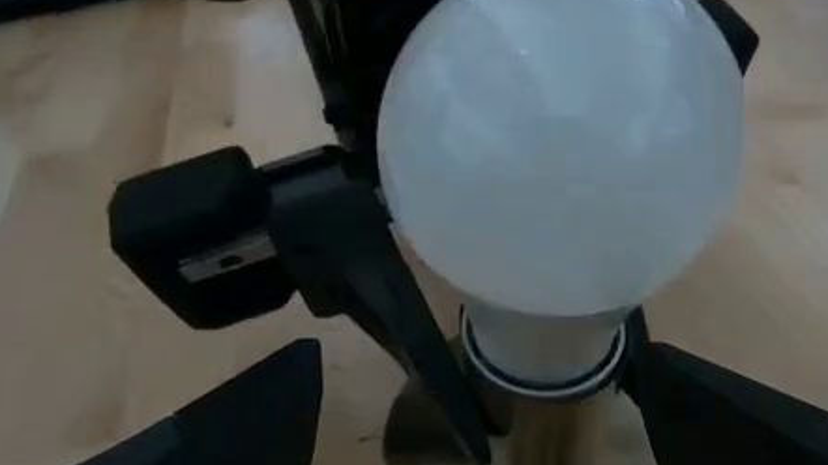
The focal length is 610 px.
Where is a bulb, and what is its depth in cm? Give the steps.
Location: (562, 109)
Edge pixels: (430, 266), (694, 2)
Apparent size = √((694 − 430)² + (266 − 2)²) = 373 px
Real size ≈ 5.7 cm
Depth = focal length × real size ÷ apparent size = 610 × 5.7 ÷ 373 = 9.3 cm
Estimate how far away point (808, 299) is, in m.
0.230
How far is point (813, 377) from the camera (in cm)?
20.7
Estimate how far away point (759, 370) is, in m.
0.212
